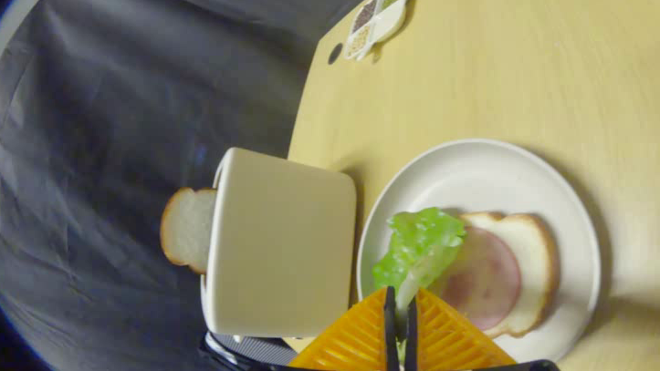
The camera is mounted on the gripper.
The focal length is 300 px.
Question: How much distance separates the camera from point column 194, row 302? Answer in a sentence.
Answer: That's 0.757 meters.

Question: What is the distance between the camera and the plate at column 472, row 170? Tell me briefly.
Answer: Close to 0.210 meters.

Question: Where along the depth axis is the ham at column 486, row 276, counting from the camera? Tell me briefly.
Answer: Maybe 0.174 meters.

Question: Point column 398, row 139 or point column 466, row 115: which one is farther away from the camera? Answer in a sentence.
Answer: Point column 398, row 139 is deeper.

